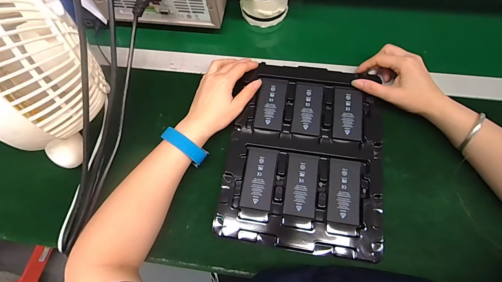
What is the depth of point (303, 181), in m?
0.364
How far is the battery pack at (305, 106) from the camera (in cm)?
40.3
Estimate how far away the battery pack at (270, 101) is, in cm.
40.9
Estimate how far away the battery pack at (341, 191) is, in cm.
36.0
